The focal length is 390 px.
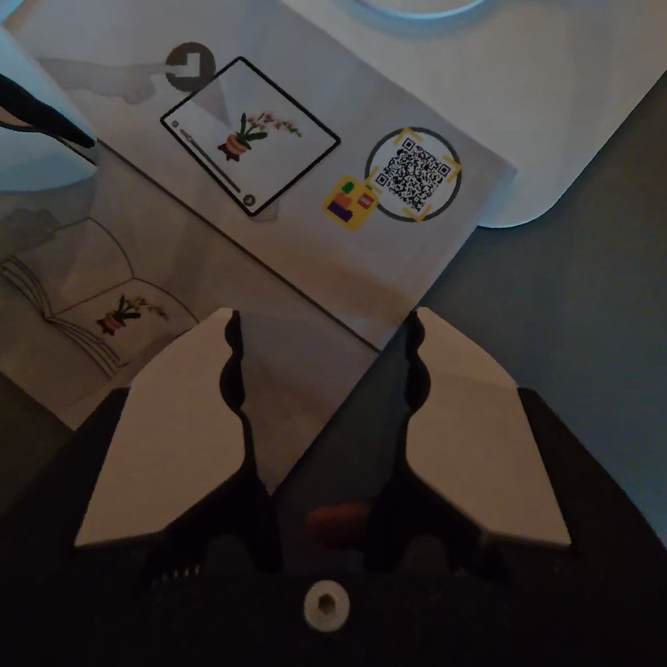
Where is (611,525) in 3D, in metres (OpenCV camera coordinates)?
(0.045, 0.031, 0.062)

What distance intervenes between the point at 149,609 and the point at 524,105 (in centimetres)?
18.7

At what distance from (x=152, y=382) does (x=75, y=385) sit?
0.071 m

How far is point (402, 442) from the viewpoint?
0.252 feet

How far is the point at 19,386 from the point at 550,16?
247 millimetres

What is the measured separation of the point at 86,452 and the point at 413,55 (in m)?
0.173

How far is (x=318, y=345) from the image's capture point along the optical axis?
0.465ft

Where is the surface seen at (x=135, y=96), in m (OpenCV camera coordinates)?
(-0.077, -0.092, 0.151)

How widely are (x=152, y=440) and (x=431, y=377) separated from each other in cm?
6.3

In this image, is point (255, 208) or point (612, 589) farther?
point (255, 208)

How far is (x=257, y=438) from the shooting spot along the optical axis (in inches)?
5.42

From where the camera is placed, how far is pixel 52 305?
0.467 ft

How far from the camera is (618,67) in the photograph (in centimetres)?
15.3

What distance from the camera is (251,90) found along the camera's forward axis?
0.152m

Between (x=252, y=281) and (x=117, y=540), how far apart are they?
99mm

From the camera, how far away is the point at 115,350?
141mm

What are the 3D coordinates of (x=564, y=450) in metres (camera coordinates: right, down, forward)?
(0.045, 0.023, 0.076)

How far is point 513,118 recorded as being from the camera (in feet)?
0.494

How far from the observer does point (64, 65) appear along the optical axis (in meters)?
0.152
